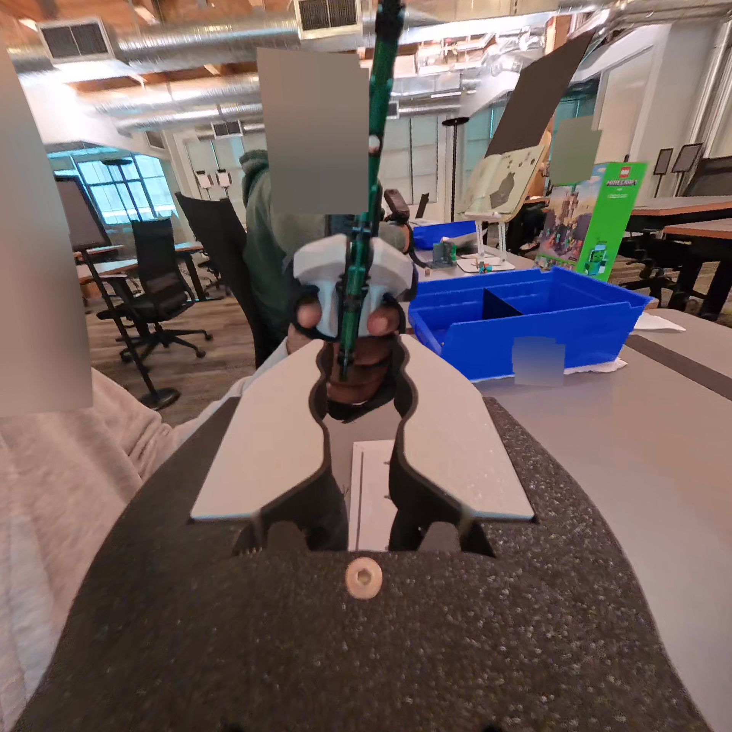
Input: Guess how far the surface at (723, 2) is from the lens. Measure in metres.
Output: 3.31 m
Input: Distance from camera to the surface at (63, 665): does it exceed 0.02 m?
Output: Yes
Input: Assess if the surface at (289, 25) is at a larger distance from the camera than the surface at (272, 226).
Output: Yes
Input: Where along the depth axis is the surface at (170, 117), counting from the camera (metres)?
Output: 4.98 m
